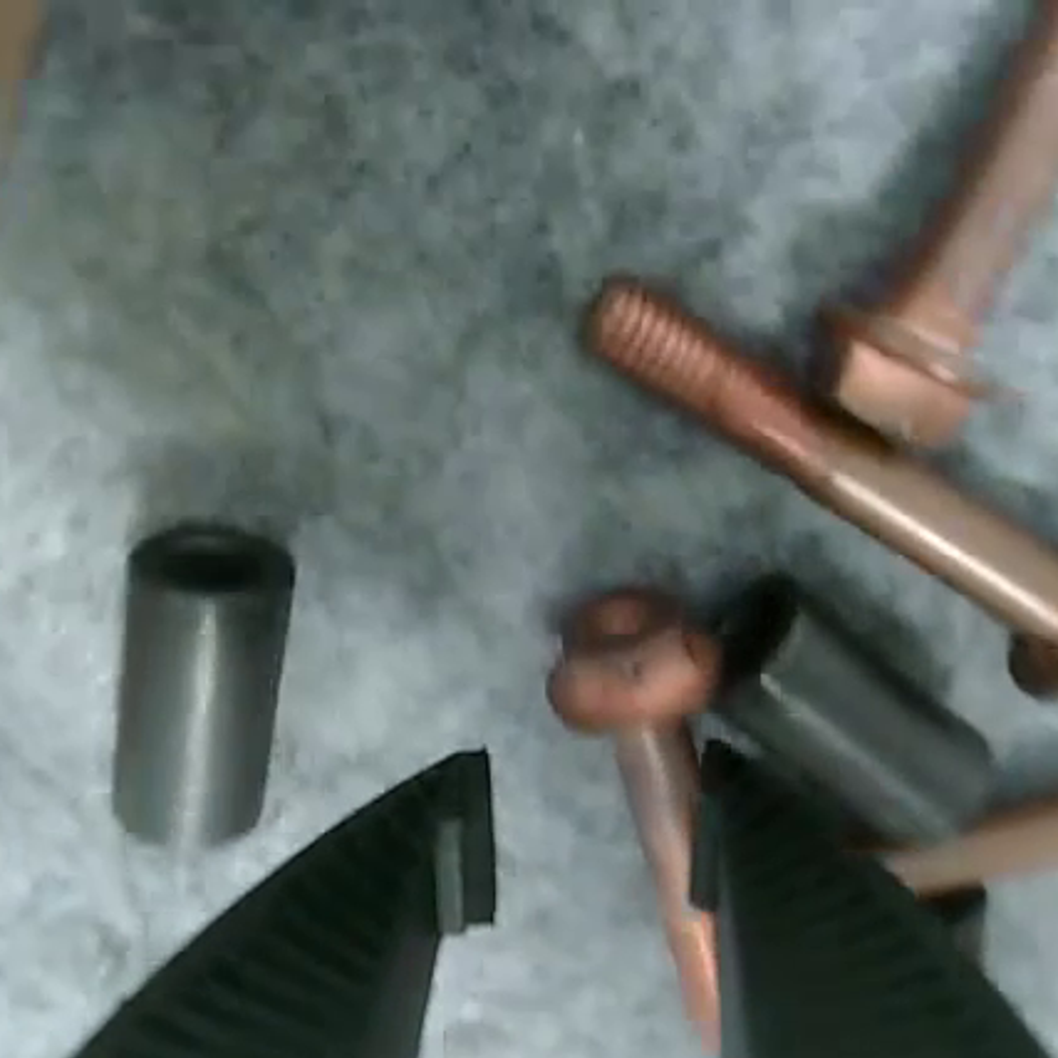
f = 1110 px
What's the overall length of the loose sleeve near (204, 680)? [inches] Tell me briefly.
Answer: Roughly 1.5 inches at its longest.
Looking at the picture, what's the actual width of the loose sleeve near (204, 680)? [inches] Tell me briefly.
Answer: Roughly 0.7 inches.
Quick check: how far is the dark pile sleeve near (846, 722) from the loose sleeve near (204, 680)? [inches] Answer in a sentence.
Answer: I'd say 2.8 inches.
